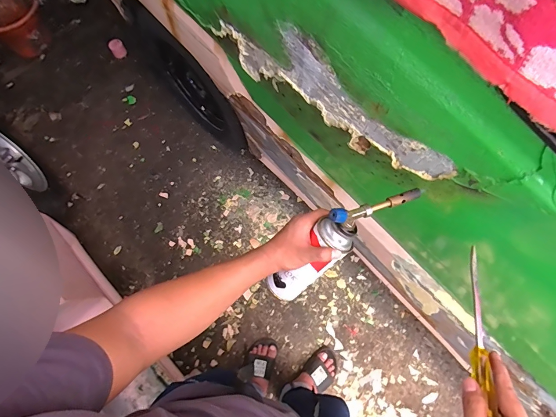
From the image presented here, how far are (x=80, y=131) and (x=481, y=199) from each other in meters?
1.55

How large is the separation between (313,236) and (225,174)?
36.99 inches

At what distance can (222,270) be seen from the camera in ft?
1.55

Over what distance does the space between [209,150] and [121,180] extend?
1.222 ft

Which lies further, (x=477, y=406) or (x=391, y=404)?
(x=391, y=404)

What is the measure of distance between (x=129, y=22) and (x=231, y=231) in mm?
823

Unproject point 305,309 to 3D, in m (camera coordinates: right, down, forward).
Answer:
(0.105, 0.379, 1.294)

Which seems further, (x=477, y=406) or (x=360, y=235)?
(x=360, y=235)

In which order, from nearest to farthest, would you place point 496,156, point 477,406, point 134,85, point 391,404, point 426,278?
point 477,406, point 496,156, point 426,278, point 391,404, point 134,85

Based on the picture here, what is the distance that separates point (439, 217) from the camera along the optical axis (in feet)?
4.03

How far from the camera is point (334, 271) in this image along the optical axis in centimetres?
131.5

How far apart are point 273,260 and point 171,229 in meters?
0.95

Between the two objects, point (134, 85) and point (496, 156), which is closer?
point (496, 156)

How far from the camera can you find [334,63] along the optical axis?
48.1 cm

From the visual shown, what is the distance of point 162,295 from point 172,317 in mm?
29

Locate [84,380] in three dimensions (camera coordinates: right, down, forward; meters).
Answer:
(-0.157, 0.140, 0.280)

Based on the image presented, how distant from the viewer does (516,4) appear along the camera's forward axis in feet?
0.91

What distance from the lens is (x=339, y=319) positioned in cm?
128.4

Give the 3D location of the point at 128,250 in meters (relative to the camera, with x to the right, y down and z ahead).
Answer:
(-0.577, 0.164, 1.334)

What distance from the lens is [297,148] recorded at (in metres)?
0.82

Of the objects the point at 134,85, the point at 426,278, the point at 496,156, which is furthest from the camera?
the point at 134,85

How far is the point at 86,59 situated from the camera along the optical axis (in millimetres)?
1496

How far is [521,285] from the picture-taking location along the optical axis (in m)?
1.17
